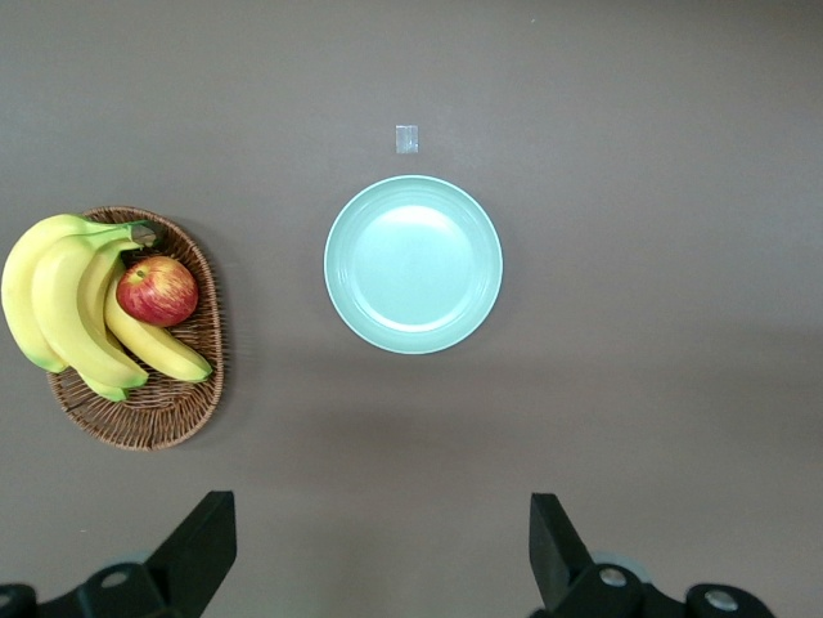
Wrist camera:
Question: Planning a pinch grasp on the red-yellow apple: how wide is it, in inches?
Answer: about 3.0 inches

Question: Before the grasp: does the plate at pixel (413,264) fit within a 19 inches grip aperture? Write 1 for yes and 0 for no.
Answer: 1

